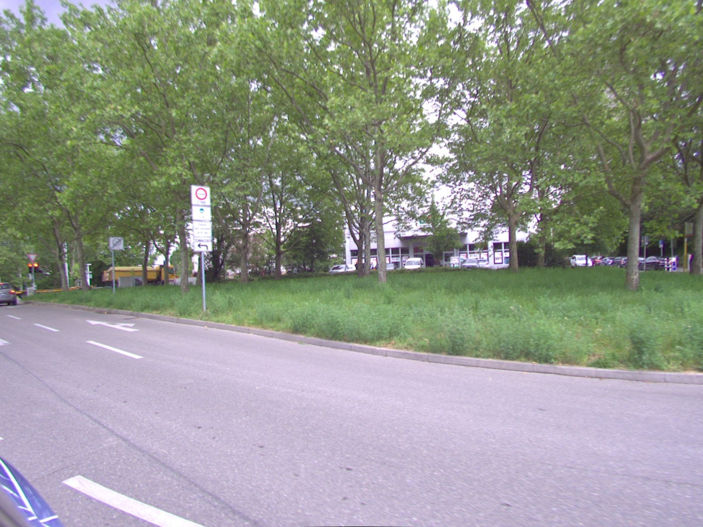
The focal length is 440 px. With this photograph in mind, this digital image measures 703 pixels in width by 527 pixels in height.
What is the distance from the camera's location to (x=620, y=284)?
15.0m

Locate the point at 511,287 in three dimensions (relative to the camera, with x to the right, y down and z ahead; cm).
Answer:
(567, 82, 1540)

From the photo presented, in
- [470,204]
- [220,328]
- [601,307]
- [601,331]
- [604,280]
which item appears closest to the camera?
[601,331]

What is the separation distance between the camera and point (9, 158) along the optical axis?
945 inches

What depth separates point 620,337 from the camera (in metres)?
6.80

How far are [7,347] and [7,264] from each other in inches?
3082

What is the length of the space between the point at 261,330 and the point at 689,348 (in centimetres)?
787

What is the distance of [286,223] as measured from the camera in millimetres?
39617

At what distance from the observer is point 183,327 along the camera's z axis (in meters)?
12.2

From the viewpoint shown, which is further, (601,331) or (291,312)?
(291,312)

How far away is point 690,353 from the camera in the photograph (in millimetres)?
5650

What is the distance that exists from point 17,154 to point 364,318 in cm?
2482

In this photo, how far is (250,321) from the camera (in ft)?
35.8

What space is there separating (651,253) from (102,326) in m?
69.6

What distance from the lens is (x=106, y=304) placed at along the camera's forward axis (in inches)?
739

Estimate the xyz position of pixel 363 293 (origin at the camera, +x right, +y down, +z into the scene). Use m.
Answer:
(0.43, 1.02, 15.21)

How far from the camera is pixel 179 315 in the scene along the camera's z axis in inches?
540

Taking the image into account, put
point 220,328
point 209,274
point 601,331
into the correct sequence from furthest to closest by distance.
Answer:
1. point 209,274
2. point 220,328
3. point 601,331

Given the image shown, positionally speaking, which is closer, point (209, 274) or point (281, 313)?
point (281, 313)

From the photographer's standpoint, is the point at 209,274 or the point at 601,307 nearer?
the point at 601,307

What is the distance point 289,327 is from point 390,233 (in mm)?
51558

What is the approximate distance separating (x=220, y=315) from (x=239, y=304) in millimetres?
609

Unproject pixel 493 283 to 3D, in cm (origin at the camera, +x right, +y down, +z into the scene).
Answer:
(512, 72, 1566)
